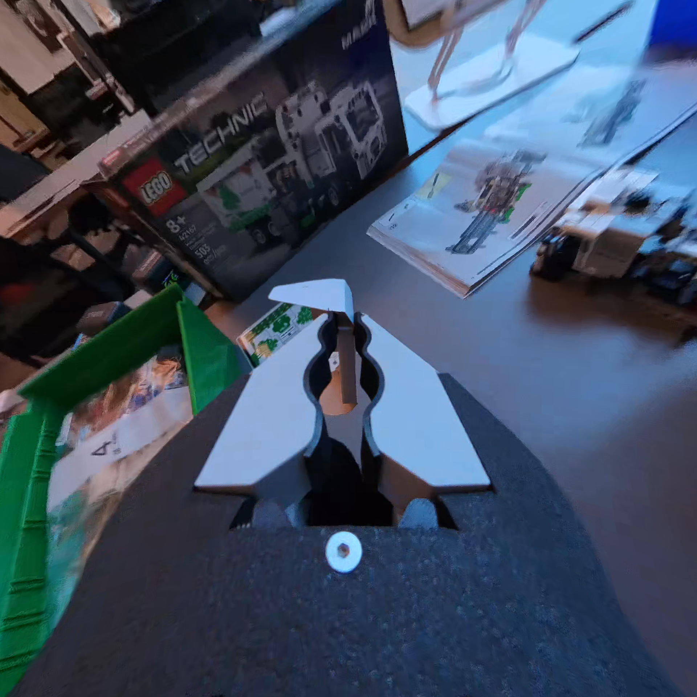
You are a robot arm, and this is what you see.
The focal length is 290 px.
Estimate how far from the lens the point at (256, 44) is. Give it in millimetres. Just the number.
318
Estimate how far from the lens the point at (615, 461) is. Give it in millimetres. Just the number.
192
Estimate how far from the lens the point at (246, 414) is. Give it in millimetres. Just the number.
81
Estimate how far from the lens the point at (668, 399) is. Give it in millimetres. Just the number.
198
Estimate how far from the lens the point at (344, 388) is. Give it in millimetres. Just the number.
159
